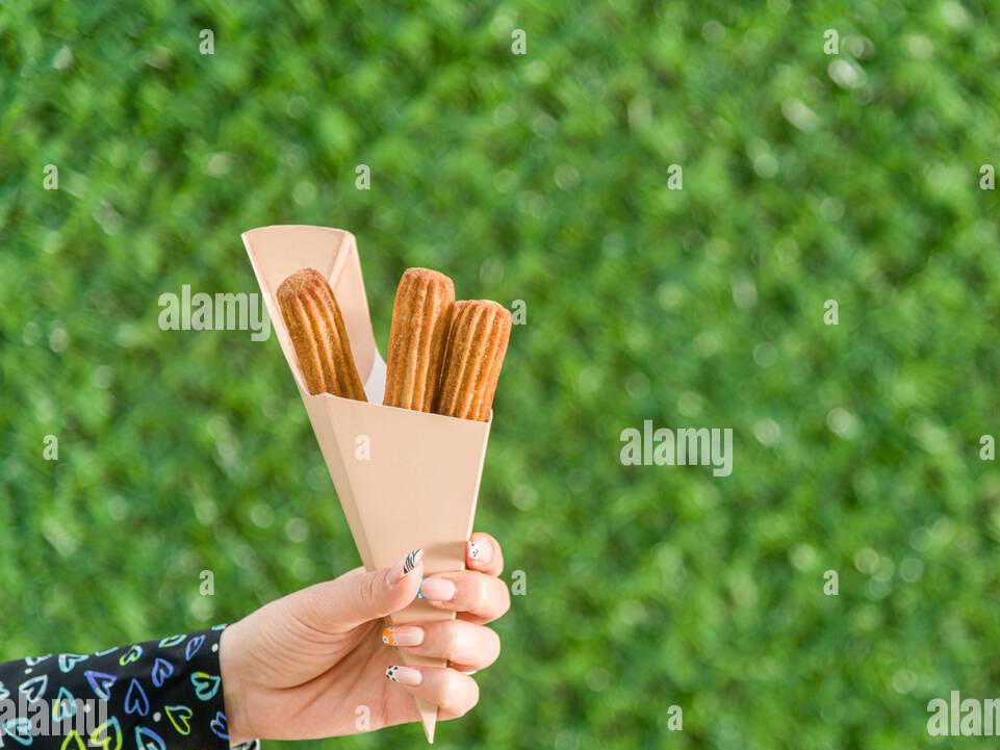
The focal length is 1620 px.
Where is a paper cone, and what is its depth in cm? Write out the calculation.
Pixel: (377, 440)
Opposite edges: (291, 225), (433, 732)
Size in pixels = √((433 − 291)² + (732 − 225)²) = 527 px
Physical size ≈ 21.0 cm
Distance from the camera = focal length × physical size ÷ size in pixels = 1620 × 21.0 ÷ 527 = 64.6 cm
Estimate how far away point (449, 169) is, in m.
0.937
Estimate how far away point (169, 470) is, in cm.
93.7
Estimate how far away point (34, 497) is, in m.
0.933
